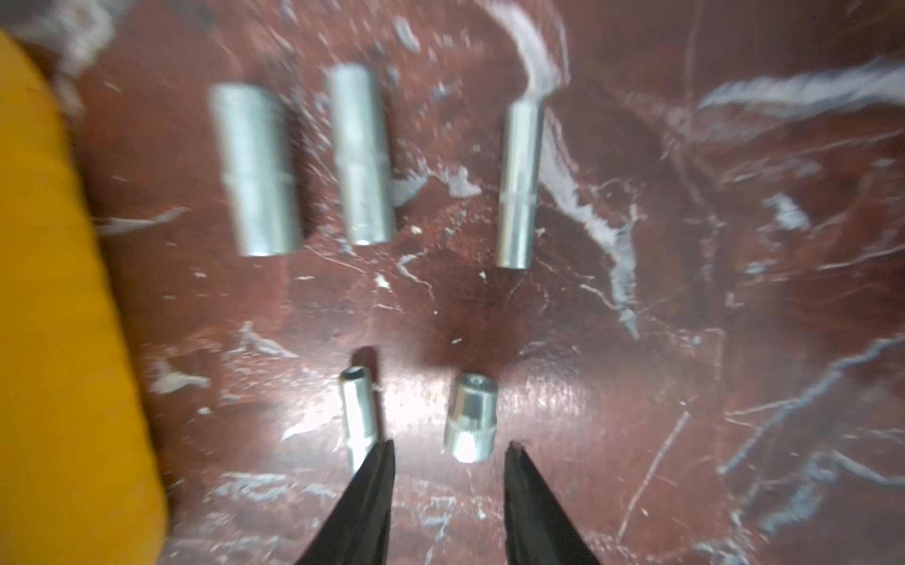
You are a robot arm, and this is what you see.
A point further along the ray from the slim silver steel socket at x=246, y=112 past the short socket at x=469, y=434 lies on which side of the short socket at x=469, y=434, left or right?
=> right
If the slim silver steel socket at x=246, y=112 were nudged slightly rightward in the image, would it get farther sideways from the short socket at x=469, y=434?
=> no
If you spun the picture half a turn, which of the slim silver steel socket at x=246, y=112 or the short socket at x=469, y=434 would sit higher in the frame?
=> the short socket
